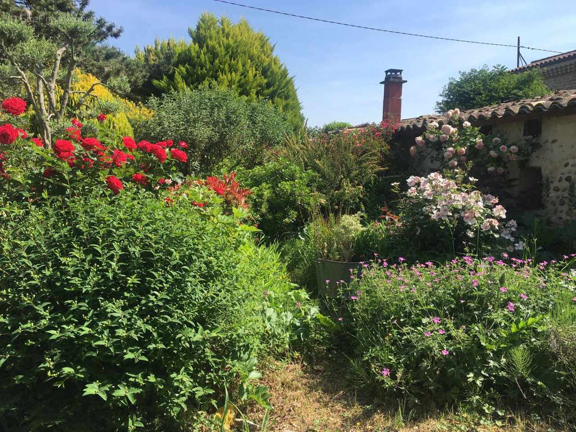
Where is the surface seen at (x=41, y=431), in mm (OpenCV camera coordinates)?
(-1356, 1182, 2252)

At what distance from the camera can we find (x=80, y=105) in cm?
916

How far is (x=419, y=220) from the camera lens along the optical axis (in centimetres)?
466

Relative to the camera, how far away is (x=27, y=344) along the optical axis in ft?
6.61

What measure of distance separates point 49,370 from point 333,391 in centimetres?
186

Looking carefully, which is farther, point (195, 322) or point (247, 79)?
point (247, 79)

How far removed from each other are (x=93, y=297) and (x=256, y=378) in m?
1.19

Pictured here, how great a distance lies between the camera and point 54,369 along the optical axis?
6.64ft

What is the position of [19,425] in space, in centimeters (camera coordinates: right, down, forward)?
(-142, 111, 218)

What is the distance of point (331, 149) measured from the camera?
734 cm

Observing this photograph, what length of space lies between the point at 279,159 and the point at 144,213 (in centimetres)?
486

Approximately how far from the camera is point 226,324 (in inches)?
99.1

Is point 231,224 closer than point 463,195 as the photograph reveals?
Yes

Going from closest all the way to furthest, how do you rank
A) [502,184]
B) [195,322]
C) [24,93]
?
[195,322]
[502,184]
[24,93]

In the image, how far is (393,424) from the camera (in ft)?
8.40

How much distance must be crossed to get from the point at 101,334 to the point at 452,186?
13.2ft

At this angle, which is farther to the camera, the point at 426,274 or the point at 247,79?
the point at 247,79

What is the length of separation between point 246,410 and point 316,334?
3.24 feet

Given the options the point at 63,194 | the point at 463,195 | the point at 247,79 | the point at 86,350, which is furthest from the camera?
the point at 247,79

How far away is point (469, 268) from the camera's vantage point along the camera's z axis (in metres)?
3.75

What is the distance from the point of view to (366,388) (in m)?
2.95

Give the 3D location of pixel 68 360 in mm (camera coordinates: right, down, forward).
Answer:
(-1090, 718, 2037)

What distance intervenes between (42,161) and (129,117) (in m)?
7.15
